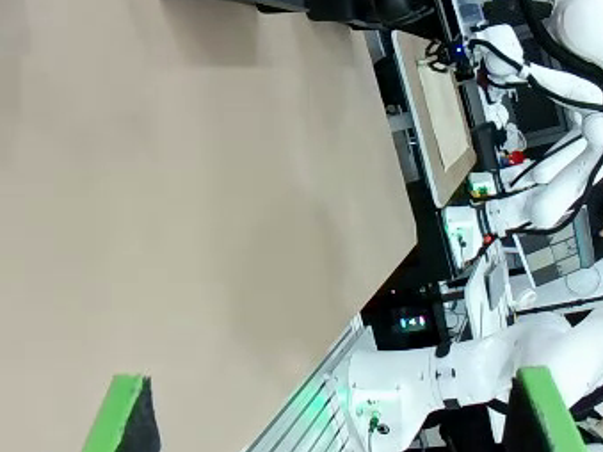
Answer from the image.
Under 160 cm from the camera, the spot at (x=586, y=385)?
yep
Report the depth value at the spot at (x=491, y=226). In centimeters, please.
217.3 cm, roughly.
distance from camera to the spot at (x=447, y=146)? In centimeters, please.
I'd estimate 235.8 cm.
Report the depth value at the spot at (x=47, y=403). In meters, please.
Maybe 0.350 m.
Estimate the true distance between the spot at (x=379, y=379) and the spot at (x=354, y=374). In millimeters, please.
About 44 mm apart.
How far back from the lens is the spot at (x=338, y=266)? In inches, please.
The camera is 32.2 in from the spot at (x=338, y=266).
